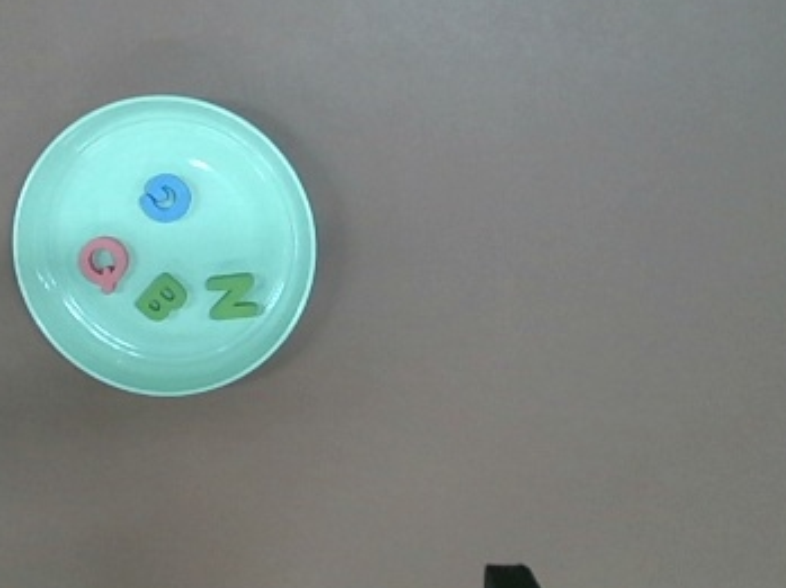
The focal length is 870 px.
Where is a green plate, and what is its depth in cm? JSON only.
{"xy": [161, 217], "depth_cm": 58.4}
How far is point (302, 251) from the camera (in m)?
0.57
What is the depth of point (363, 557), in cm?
62.9
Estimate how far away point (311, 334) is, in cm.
60.2
